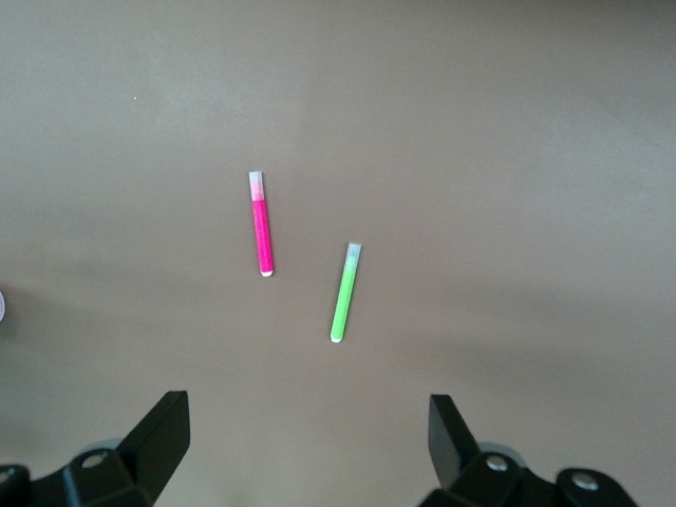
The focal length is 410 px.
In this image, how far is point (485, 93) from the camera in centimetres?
47.6

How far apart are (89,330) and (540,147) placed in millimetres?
641

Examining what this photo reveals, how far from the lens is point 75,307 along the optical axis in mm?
565

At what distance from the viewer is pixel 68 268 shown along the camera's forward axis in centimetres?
55.5

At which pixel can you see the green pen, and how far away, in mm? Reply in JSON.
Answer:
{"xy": [345, 294], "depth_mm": 524}

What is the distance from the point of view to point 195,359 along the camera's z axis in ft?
1.857

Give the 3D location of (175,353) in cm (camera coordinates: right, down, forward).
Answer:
(-22.9, 13.7, 56.7)

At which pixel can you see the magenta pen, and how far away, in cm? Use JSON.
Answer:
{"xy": [262, 225], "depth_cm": 51.4}

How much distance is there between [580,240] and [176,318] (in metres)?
0.532

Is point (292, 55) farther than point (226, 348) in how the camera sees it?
No

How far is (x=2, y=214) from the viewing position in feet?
1.797

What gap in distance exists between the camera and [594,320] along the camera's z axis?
1.690 ft

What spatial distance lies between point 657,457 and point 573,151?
424 millimetres

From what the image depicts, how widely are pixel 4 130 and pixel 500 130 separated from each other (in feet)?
2.058

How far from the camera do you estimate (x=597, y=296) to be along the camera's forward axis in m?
0.509

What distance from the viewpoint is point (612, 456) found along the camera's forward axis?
54.7cm

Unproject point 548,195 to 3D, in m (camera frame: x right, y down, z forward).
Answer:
(0.252, -0.072, 0.492)

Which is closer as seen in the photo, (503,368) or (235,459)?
(503,368)

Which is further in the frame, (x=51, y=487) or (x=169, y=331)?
(x=169, y=331)
